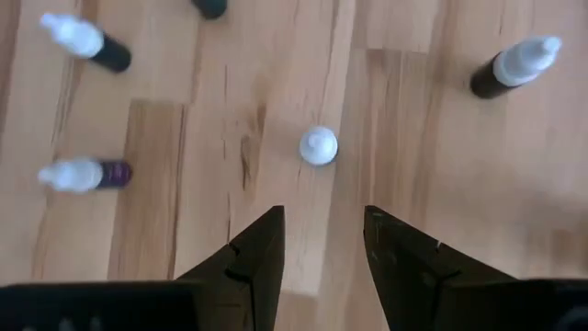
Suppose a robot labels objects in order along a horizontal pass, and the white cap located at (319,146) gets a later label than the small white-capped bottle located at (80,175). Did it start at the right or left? left
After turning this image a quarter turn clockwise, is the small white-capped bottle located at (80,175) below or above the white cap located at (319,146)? above
